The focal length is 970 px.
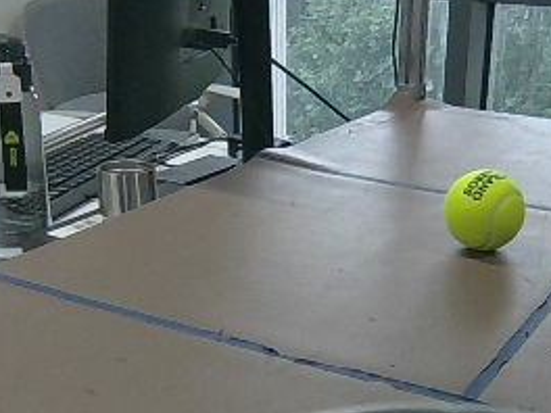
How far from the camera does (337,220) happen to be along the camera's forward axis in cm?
89.2

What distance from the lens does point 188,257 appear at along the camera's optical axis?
0.795 metres

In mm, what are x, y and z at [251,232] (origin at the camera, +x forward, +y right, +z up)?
(853, -21, -23)

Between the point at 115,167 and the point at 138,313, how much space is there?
1.079 feet

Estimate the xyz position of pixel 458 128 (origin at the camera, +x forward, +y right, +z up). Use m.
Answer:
(1.253, 0.235, 0.100)

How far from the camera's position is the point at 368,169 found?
1059 mm

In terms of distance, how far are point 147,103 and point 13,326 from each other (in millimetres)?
455

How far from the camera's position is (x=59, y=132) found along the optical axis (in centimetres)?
154.6

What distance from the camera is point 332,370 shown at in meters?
0.602

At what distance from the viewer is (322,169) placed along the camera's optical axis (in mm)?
1059

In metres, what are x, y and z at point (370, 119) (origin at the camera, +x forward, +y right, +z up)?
(1.286, 0.125, 0.112)

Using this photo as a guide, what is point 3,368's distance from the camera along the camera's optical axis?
1.992 feet

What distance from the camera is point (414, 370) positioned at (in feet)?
1.971

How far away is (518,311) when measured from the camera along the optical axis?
68.7 cm

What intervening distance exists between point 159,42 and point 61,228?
0.246 meters
